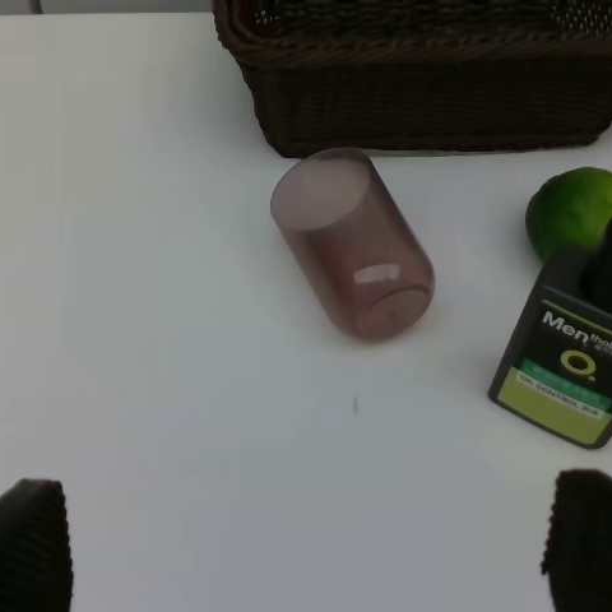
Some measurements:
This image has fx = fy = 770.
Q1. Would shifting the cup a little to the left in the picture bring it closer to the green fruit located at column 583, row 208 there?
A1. no

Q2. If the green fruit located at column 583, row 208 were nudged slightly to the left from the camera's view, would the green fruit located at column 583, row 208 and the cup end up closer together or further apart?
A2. closer together

